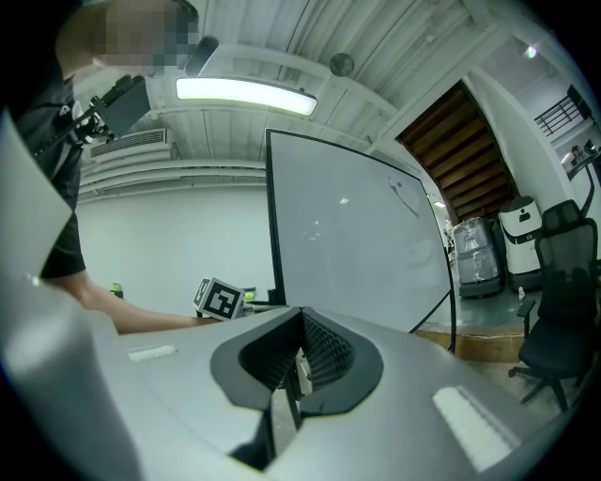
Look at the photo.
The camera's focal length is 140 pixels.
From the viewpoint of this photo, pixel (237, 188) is 2.01 meters away.
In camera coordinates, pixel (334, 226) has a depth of 0.44 meters.
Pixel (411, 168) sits 2.03 meters from the camera.
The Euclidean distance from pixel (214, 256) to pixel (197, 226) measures 0.49 meters.
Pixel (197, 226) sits 1.68 meters from the camera.
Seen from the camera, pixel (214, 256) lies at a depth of 1.66 meters.
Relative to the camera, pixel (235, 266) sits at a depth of 1.72 meters.
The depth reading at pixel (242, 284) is 1.69 meters.
